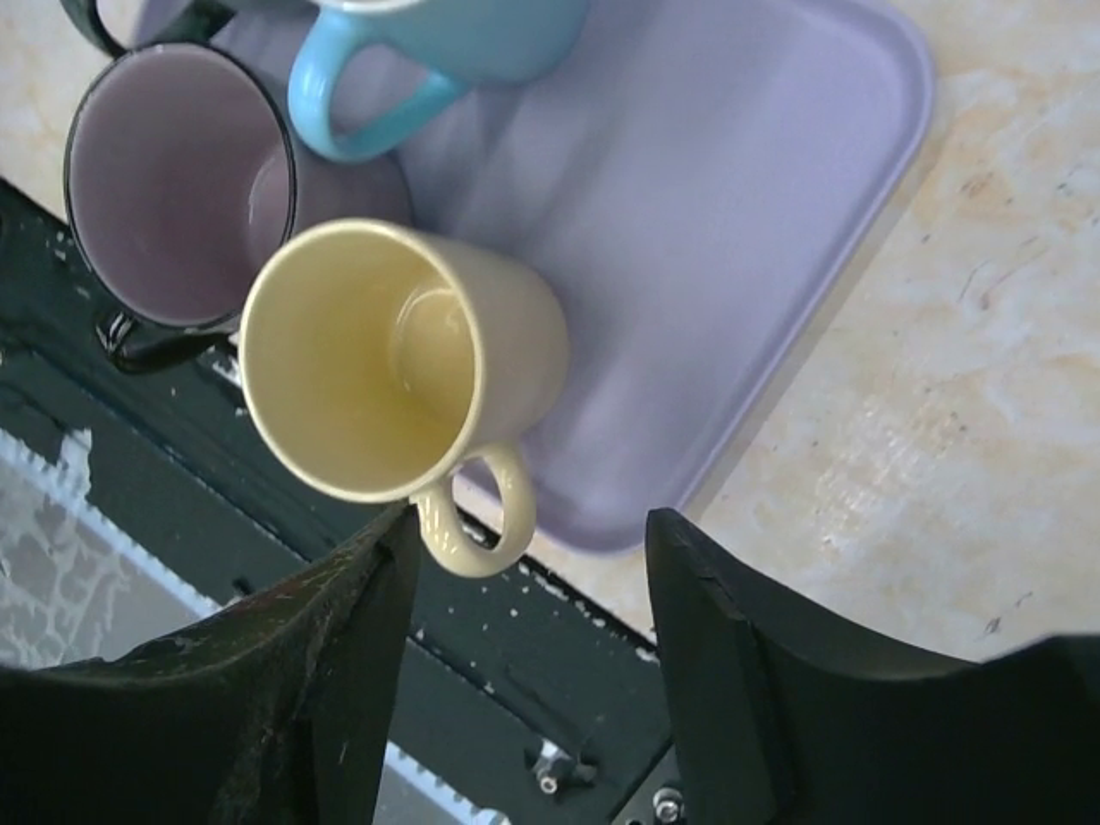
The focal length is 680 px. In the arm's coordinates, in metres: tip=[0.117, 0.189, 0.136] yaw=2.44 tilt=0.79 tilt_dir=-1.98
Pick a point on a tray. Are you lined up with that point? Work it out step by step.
Tray: at (722, 226)
Where the gripper would land if lowered straight down: (622, 430)
Error right in the picture ≈ 0.036 m
Error up in the picture ≈ 0.079 m
Picture right, in the arm's axes = (cos(yaw), sin(yaw)) = (cos(2.44), sin(2.44)) = (-0.764, 0.645)
Picture up, in the arm's axes = (-sin(yaw), cos(yaw)) = (-0.645, -0.764)
Move = error right × picture right + error up × picture up = 0.036 × (-0.764, 0.645) + 0.079 × (-0.645, -0.764) = (-0.078, -0.037) m
Target = tip + move = (0.117, 0.189) + (-0.078, -0.037) = (0.039, 0.152) m
Length of the move = √((-0.078)² + (-0.037)²) = 0.086 m
Lined up (within 0.02 m)? 0.086 ≥ 0.02, so no
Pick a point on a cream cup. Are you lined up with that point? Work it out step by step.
Cream cup: at (387, 368)
Where the gripper would land if lowered straight down: (622, 430)
Error right in the picture ≈ -0.089 m
Error up in the picture ≈ 0.024 m
Picture right, in the arm's axes = (cos(yaw), sin(yaw)) = (cos(2.44), sin(2.44)) = (-0.764, 0.645)
Picture up, in the arm's axes = (-sin(yaw), cos(yaw)) = (-0.645, -0.764)
Move = error right × picture right + error up × picture up = -0.089 × (-0.764, 0.645) + 0.024 × (-0.645, -0.764) = (0.053, -0.076) m
Target = tip + move = (0.117, 0.189) + (0.053, -0.076) = (0.170, 0.113) m
Length of the move = √(0.053² + (-0.076)²) = 0.093 m
Lined up (within 0.02 m)? 0.093 ≥ 0.02, so no
